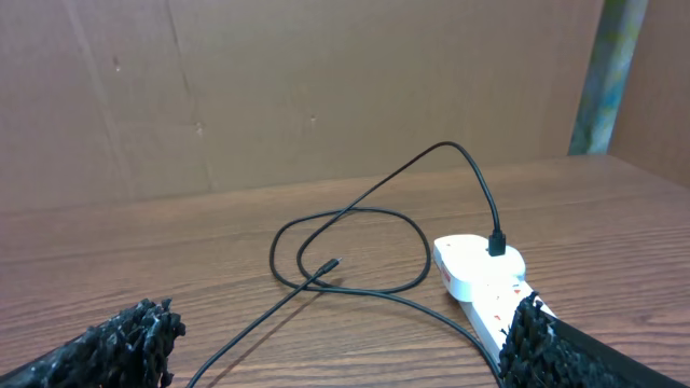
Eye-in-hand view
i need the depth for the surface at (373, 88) 575 millimeters
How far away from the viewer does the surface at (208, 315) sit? 352 millimeters
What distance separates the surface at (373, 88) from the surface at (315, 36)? 123 millimeters
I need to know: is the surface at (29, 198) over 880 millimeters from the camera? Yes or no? no
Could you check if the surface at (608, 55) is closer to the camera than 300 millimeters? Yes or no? no
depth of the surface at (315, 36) 537 millimeters
